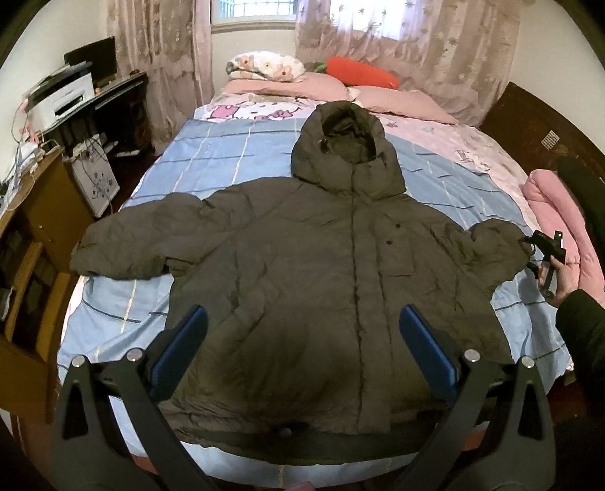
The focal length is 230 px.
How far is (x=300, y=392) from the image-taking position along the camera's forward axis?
0.233 metres

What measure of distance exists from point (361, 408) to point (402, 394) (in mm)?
60

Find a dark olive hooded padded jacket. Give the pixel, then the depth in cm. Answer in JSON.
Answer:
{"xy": [303, 246], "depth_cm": 39.8}

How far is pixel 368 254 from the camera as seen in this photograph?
41.0cm

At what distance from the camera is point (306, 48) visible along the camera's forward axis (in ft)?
3.512

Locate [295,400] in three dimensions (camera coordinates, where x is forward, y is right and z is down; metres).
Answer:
(0.225, -0.009, 0.190)

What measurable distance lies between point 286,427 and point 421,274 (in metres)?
0.338

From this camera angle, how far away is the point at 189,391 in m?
0.206

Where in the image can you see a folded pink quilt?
[548, 212]

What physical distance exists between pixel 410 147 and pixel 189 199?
30.52 inches

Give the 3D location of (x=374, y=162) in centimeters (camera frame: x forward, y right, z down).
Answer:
(49.0, 16.1, -17.6)

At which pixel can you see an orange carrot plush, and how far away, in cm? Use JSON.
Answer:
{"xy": [363, 74], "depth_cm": 111.0}

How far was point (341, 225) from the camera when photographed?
0.445m

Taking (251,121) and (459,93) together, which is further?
(459,93)

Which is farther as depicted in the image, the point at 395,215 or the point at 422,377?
the point at 395,215

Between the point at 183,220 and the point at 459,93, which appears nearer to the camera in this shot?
the point at 183,220

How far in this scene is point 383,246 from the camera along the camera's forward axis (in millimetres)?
426

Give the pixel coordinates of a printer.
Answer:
(64,94)

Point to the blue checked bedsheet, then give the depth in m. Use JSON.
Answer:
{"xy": [212, 151], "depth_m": 0.635}

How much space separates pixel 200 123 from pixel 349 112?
551 millimetres

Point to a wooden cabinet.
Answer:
[38, 227]

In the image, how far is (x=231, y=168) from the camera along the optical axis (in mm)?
574

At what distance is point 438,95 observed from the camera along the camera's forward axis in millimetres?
1213
